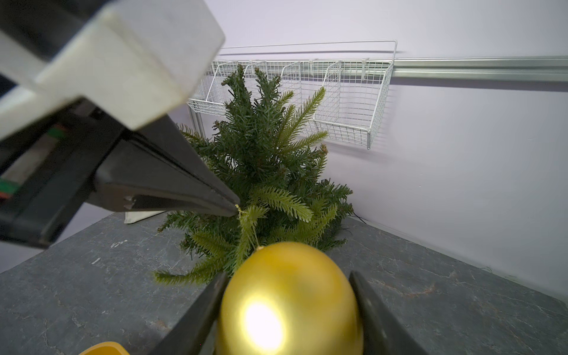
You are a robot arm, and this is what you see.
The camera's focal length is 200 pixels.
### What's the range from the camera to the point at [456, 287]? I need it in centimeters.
42.0 cm

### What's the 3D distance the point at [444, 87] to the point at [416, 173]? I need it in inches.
7.1 in

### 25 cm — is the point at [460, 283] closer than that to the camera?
No

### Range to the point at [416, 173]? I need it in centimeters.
47.4 cm

